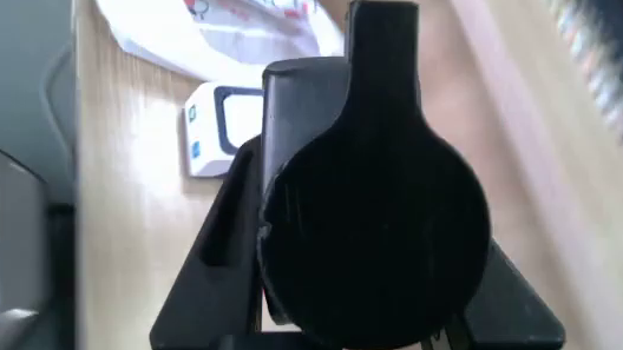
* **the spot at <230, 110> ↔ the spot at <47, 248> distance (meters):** 0.783
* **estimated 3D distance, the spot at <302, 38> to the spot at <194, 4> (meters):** 0.169
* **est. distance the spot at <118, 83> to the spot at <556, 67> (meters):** 0.475
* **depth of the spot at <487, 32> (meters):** 0.365
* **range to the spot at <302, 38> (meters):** 0.598
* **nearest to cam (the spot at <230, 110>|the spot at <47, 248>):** spot at <230, 110>
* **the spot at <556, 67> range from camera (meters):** 0.423
